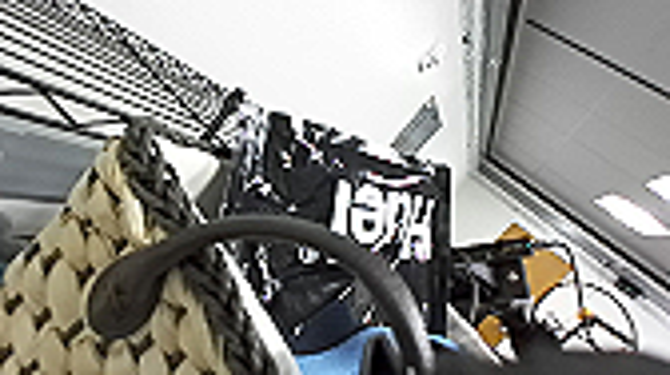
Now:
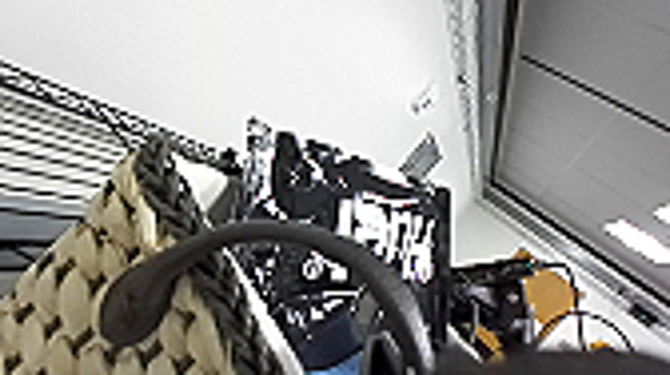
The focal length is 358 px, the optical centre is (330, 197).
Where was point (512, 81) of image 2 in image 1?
[516, 46]
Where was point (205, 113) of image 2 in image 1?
[213, 48]
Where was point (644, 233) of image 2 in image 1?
[634, 205]
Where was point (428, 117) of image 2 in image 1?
[432, 78]
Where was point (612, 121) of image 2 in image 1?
[615, 90]
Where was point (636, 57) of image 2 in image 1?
[644, 19]
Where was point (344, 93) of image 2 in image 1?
[352, 42]
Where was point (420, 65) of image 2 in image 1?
[427, 20]
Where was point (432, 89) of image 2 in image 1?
[437, 48]
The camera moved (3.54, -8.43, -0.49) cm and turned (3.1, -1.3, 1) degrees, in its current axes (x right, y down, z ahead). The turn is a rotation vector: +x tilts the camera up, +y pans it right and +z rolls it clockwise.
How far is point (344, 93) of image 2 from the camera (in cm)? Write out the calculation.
In image 1: (352, 42)
Lens distortion: small
Without the rotation = (352, 42) rotated by (-3.1, 1.3, -1) degrees = (357, 64)
Parallax in y = 64 − 93 = -29 px
Pixels from centre = 64 − 197 = -133 px
Depth = (focal length × move down − pixels from centre × move ahead) ÷ parallax = (358 × (-8.43) − (-133) × (-0.49)) ÷ (-29) = (-3017.94 − 65.17) ÷ (-29) = -3083.11 ÷ (-29) = 106.3 cm
